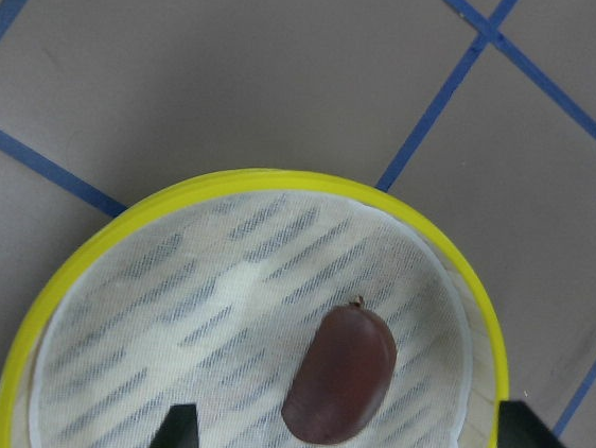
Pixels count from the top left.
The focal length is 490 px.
Input: I want to know how far the spot at (22, 365) is from the camera. Give it in cm. Round it. Just the number.
Output: 19
Input: I'd like the distance from the camera to the spot at (360, 27). Give it in cm. Round it. Just the number.
Output: 32
Input: Please identify which of the spot at (578, 173) and the spot at (283, 308) is nearest the camera.
Output: spot at (283, 308)
Input: Say which is more distant from the camera: the spot at (459, 148) or the spot at (370, 297).
Output: spot at (459, 148)
Input: What's the distance from my viewpoint to the spot at (360, 126) in cm? Round it. Just the number.
Output: 33
Input: What is the Euclidean distance between the spot at (370, 297) and the spot at (459, 148) in cm? Round it. Just the number.
Output: 15
